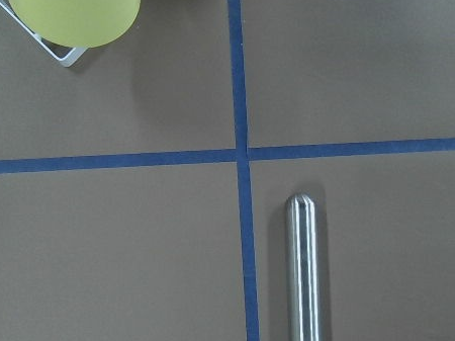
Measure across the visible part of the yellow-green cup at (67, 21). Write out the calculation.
Real span ≈ 6.1 cm
Edges: (23, 21), (132, 21)
Span in pixels = 132 − 23 = 109 px
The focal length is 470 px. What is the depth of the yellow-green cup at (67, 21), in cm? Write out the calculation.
Distance = focal length × real span / span in pixels = 470 × 6.1 / 109 = 26.3 cm
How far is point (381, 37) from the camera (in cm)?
36.7
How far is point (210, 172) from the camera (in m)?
0.363
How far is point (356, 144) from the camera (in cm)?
36.8
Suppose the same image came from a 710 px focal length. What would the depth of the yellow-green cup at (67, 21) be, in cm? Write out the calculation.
Distance = focal length × real span / span in pixels = 710 × 6.1 / 109 = 39.7 cm
